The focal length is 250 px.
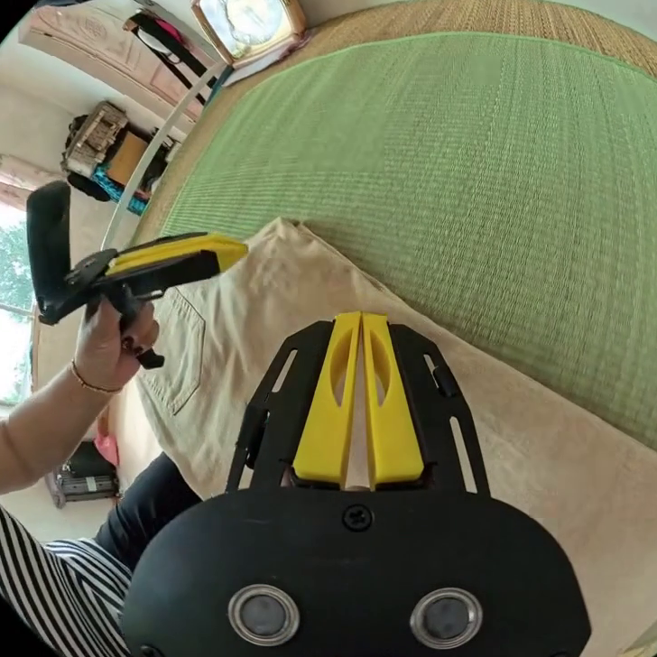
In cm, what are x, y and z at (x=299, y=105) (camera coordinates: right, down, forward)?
(-5.7, -34.4, 30.4)

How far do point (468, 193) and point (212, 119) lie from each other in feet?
2.35

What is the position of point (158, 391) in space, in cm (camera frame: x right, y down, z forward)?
(-21.9, 8.0, 28.4)

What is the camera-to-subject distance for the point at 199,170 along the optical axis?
0.44 m

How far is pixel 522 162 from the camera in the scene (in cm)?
13.7

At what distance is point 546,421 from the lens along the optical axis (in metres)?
0.11

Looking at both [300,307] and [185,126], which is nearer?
[300,307]

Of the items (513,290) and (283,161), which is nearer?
(513,290)

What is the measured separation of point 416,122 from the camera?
0.634 ft

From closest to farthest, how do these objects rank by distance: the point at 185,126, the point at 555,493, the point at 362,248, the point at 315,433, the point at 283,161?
the point at 315,433, the point at 555,493, the point at 362,248, the point at 283,161, the point at 185,126

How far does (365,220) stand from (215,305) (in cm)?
17.9

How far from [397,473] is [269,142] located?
42.7 cm

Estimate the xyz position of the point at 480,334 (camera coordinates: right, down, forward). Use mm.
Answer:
(99, 4, 147)

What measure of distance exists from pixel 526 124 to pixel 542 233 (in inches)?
4.59

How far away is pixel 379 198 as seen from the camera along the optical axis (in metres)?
0.20

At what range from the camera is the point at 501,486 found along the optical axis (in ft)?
0.40

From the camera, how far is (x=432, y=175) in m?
0.18

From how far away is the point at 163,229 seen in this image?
1.551ft

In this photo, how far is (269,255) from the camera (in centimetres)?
24.2

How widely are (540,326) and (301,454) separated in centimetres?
15.9

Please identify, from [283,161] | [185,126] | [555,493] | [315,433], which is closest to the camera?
[315,433]

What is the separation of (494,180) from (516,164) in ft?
0.09

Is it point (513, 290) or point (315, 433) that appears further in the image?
point (513, 290)
